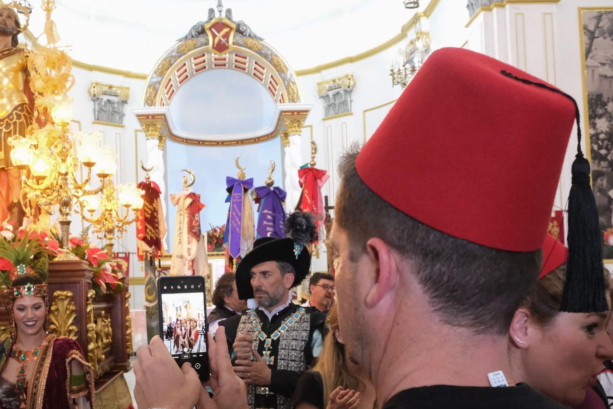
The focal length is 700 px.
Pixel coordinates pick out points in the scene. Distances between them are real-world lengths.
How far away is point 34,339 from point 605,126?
32.3 feet

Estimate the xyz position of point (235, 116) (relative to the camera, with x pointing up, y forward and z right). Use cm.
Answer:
(243, 1938, -198)

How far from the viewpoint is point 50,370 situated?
12.1ft

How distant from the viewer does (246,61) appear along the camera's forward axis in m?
16.4

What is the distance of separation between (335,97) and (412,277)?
1644 cm

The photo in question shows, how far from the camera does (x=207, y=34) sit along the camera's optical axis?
51.8ft

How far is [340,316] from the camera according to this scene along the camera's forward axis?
1088 millimetres

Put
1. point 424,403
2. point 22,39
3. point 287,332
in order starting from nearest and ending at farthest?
point 424,403 → point 287,332 → point 22,39

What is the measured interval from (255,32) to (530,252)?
17.6m

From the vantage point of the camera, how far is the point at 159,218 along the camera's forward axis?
12.9 metres

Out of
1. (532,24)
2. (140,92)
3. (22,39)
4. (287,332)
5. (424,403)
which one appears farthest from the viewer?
(140,92)

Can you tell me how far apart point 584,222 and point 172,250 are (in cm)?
1378

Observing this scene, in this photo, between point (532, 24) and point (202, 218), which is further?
point (202, 218)

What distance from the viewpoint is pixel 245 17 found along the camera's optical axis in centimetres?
1921

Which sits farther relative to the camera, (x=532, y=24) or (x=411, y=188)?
(x=532, y=24)

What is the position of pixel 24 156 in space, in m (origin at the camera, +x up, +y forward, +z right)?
(0.43, 6.14, -2.55)

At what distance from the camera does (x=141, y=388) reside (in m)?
1.26

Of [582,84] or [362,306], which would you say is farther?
[582,84]

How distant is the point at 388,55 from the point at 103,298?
38.9 ft

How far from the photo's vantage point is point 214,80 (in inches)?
757

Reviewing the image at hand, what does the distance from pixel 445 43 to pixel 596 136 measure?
3.69 metres

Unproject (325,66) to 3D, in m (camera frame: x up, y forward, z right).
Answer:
(3.40, 17.67, 0.44)

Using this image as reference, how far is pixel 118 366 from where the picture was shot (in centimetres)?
591
